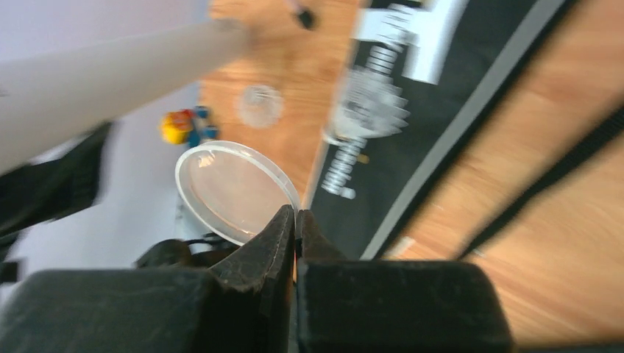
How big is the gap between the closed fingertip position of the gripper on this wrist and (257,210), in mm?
22

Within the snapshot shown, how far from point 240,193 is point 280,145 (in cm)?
29.5

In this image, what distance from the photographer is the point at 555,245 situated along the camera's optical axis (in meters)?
0.206

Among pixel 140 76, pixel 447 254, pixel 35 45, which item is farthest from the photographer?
pixel 35 45

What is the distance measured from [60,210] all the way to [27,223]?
2.6cm

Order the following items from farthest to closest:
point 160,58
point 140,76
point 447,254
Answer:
point 160,58 → point 140,76 → point 447,254

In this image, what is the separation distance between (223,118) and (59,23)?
1.049 ft

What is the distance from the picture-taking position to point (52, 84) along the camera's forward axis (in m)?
0.227

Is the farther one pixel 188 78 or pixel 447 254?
pixel 188 78

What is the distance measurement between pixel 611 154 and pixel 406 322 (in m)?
0.232

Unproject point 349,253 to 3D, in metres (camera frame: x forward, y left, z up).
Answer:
(0.315, -0.041, -0.078)

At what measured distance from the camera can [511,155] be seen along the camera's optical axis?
0.743 feet

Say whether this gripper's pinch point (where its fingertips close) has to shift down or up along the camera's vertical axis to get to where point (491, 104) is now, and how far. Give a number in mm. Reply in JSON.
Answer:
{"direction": "up", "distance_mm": 68}

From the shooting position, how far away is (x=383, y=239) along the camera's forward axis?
0.285 meters

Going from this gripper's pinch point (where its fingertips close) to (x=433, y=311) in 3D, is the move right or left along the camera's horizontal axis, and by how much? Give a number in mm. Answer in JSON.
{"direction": "right", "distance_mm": 18}

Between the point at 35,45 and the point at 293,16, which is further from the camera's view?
the point at 35,45

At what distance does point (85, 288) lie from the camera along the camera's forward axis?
3.3 cm

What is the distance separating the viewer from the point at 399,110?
27.8 cm

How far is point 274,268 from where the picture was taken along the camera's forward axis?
78 millimetres

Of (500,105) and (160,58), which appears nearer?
(500,105)

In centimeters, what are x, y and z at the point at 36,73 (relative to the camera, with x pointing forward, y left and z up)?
(22.3, 19.4, 7.2)

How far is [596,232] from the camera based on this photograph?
0.626ft

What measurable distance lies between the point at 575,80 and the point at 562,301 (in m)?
0.143

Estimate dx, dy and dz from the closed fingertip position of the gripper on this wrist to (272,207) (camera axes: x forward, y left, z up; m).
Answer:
(0.003, 0.011, 0.002)

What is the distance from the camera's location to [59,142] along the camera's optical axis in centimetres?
24.0

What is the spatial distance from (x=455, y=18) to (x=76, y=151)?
321mm

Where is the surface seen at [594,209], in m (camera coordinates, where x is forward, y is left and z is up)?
(0.191, -0.175, -0.022)
